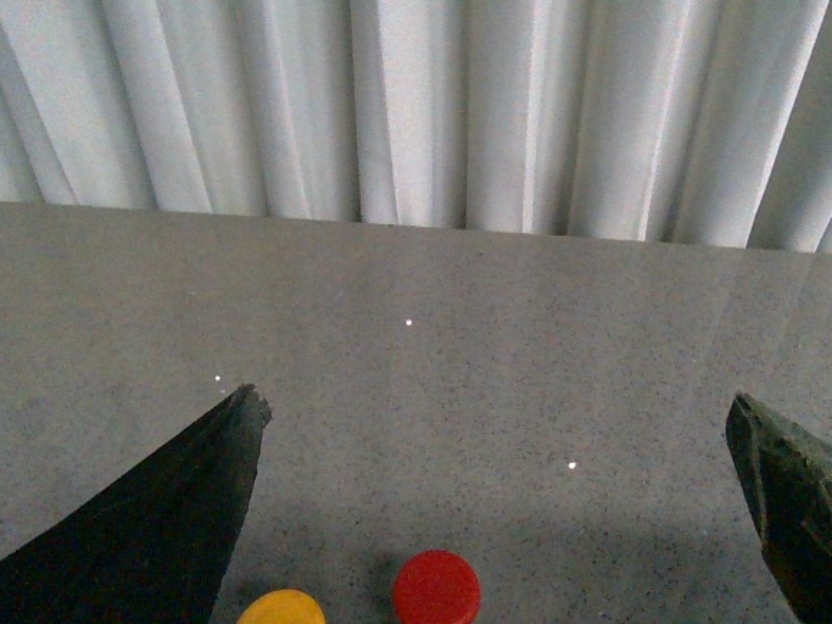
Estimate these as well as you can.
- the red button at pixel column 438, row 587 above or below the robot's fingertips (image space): below
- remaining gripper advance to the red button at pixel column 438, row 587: 7.0 centimeters
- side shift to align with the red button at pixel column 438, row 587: left by 0.8 centimeters
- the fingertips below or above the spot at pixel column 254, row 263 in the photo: below
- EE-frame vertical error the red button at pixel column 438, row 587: down by 16.4 centimeters
